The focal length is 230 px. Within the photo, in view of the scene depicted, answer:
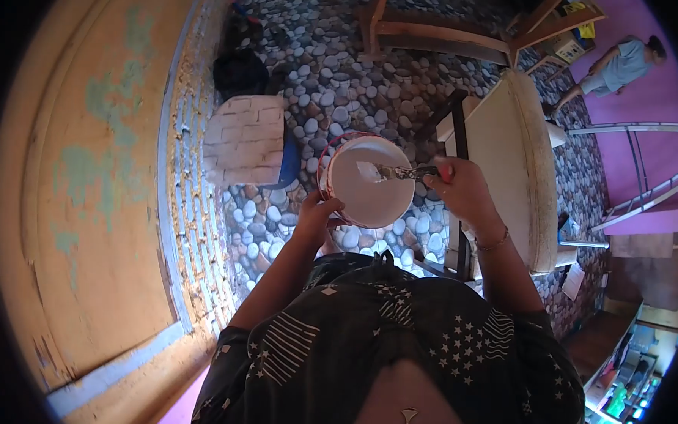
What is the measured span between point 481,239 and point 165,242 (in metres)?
0.837

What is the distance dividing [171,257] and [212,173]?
316 millimetres

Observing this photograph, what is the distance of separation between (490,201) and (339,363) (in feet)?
0.883

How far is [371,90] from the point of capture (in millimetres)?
1182

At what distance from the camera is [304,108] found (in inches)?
45.65

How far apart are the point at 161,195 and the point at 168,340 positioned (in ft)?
1.547

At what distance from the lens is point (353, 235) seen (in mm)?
1179

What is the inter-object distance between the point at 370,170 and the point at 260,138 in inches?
16.75

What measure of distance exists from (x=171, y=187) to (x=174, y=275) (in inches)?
12.41

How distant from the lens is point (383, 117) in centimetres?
117.8

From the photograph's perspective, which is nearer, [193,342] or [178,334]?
[178,334]

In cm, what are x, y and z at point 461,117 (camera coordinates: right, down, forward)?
(43.6, -33.9, 70.5)

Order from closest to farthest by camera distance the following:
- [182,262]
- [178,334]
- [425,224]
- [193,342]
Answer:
[178,334] < [193,342] < [182,262] < [425,224]

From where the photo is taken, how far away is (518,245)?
422mm

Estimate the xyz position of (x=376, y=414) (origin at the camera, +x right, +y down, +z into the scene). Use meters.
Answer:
(0.029, 0.168, 0.137)

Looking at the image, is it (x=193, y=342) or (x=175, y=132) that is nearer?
(x=193, y=342)

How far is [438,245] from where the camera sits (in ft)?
3.860

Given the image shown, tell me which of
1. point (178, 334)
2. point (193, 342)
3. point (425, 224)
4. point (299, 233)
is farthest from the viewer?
point (425, 224)

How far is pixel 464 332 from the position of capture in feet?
0.629

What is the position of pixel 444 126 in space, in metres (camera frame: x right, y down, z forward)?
(0.449, -0.365, 0.881)

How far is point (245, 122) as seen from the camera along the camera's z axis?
0.707 meters

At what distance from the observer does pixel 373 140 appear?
443mm
